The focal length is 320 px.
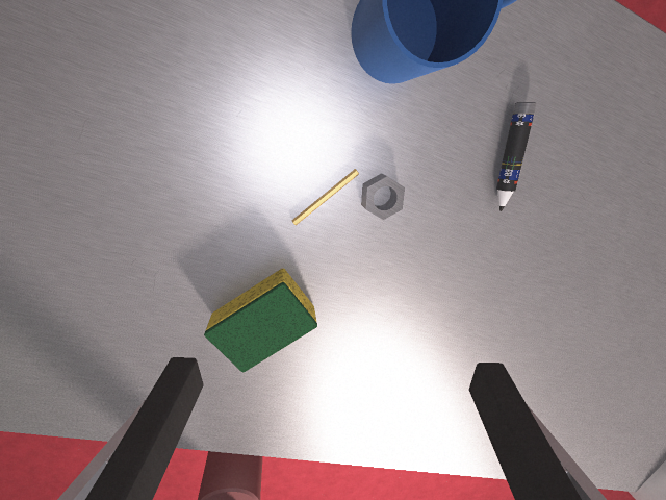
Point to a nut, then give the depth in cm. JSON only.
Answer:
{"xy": [392, 201], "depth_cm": 32.7}

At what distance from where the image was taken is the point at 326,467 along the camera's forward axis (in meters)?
1.718

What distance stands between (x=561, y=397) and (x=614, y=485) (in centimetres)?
32.9

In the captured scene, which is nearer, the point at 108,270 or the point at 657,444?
the point at 108,270

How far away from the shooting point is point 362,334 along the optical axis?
1.309 ft

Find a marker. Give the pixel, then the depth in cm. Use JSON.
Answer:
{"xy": [514, 150], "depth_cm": 32.1}

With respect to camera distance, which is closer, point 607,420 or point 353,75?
point 353,75

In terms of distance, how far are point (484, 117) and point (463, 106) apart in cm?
2.6

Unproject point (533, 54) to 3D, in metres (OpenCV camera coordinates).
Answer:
(0.194, -0.189, 0.306)

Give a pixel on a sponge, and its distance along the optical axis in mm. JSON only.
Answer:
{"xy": [261, 321], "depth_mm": 324}

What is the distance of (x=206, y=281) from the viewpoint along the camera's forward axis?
342mm

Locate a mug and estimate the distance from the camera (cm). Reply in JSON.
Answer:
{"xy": [419, 34], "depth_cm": 28.2}

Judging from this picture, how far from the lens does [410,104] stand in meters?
0.306

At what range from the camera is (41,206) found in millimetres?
291

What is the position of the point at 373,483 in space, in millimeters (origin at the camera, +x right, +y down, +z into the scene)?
(232, 1353, 1831)

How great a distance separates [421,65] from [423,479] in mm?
2294

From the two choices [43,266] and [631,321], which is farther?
[631,321]

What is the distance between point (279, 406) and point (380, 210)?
0.295 m

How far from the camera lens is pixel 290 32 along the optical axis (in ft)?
0.886

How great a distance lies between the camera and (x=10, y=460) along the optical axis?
4.583 feet

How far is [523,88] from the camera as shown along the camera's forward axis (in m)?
0.316
